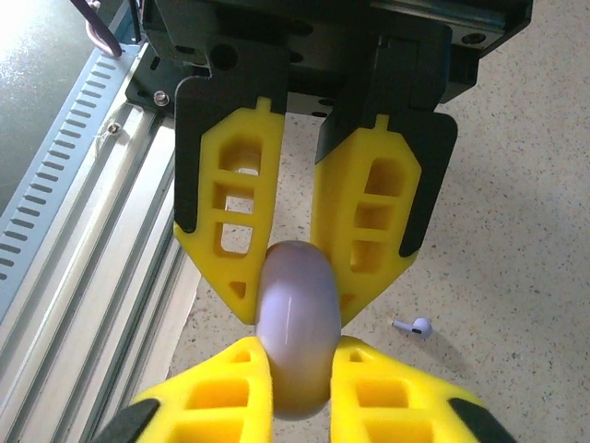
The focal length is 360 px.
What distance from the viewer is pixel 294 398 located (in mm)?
83

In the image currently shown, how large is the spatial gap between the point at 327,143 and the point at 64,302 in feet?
0.876

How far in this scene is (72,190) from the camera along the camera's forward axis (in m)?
0.305

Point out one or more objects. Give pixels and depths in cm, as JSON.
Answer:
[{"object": "stemmed lilac bud", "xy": [413, 327], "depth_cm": 29.7}]

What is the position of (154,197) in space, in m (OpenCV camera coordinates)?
(-0.124, -0.025, 0.313)

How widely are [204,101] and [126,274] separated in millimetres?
250

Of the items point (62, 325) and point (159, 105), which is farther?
point (159, 105)

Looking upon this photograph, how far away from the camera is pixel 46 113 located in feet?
1.063

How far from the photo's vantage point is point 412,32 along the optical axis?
0.084 metres

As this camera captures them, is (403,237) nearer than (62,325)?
Yes

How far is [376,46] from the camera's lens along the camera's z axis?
8.5 cm

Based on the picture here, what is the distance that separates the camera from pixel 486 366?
307mm

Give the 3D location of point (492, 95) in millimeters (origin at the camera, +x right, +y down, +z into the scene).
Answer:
(214, -141, 389)

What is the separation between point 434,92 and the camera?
8.8cm

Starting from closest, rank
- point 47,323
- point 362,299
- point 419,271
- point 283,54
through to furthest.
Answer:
point 283,54, point 362,299, point 47,323, point 419,271

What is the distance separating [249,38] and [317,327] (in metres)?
0.073

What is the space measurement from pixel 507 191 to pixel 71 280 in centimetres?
40.5

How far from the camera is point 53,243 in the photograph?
0.957ft
